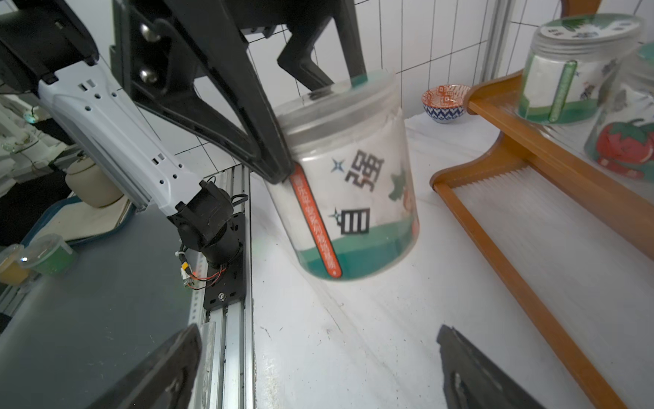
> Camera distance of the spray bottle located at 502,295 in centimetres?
Not in frame
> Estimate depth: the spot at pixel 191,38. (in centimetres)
7.9 cm
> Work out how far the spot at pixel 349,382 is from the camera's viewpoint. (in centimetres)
30.4 cm
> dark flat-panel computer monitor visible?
No
